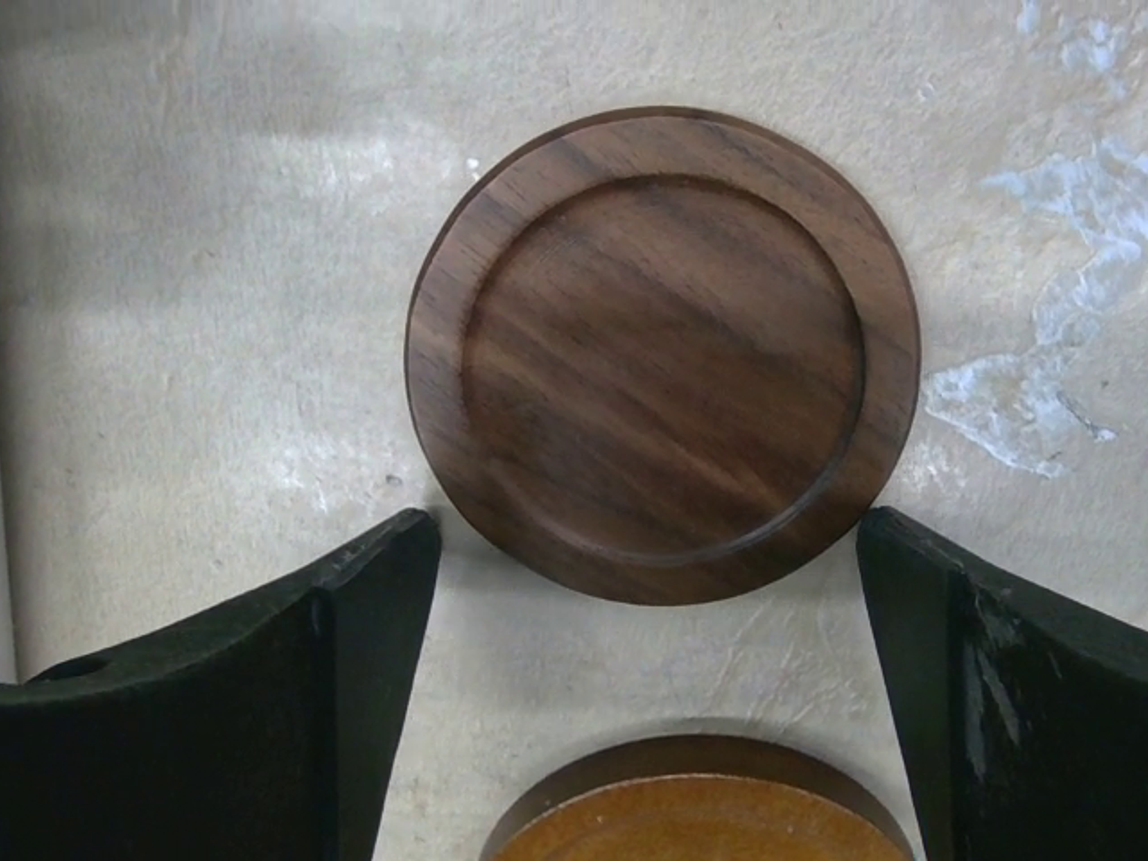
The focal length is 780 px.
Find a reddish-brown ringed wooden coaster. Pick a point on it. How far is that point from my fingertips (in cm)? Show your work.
Where the fingertips would meet: at (646, 523), depth ≈ 15.0 cm
Reddish-brown ringed wooden coaster: at (664, 332), depth ≈ 13.4 cm
Forward = object depth − fingertip depth = 13.4 − 15.0 = -1.6 cm
Right of the fingertips ≈ 0.3 cm
Down from the fingertips ≈ -3.4 cm
Total distance = √(forward² + right² + down²) = √((-1.6)² + 0.3² + (-3.4)²) = 3.8 cm
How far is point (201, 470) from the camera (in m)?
0.149
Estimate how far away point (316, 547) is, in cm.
15.5
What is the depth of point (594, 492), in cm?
14.4
